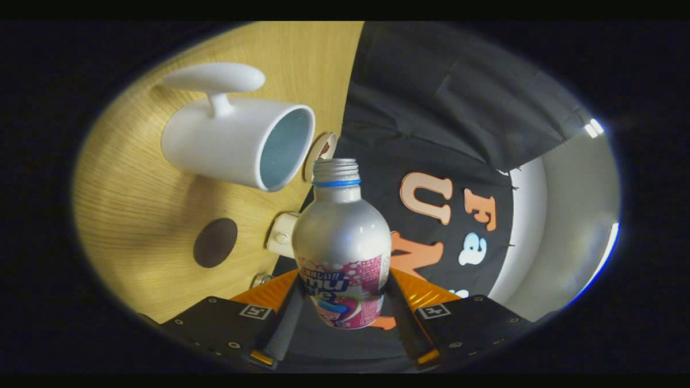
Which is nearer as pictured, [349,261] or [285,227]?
[349,261]

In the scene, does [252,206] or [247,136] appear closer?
[247,136]

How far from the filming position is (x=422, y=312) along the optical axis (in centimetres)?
6.8

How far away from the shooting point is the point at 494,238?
797 mm

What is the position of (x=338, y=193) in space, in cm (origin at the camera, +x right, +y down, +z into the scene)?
(-0.3, -0.1, 10.7)

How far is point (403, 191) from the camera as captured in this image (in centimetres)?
86.7

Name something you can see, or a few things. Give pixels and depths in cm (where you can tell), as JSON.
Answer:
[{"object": "wooden table", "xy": [135, 181]}, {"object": "bottle", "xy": [342, 249], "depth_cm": 9.8}]

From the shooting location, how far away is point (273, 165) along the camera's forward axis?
0.148 metres

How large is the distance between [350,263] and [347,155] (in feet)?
2.838

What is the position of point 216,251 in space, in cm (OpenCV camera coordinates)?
(-18.8, 9.3, 21.8)

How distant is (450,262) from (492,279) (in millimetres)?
392

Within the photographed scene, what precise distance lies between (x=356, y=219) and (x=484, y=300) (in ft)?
0.313

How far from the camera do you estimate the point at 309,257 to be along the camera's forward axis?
0.102m

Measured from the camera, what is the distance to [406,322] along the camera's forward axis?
0.074 m

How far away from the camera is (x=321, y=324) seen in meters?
0.644

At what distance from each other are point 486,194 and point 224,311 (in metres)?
1.178

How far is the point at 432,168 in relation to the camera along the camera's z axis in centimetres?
89.4

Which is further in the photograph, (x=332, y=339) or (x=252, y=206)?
(x=332, y=339)
